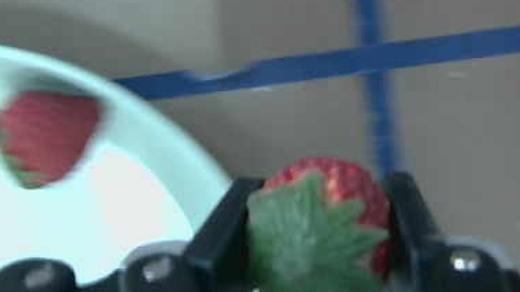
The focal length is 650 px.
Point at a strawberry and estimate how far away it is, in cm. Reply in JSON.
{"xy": [318, 230], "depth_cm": 12.9}
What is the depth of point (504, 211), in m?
0.242
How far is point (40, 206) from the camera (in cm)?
23.2
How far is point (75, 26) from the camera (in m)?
0.218
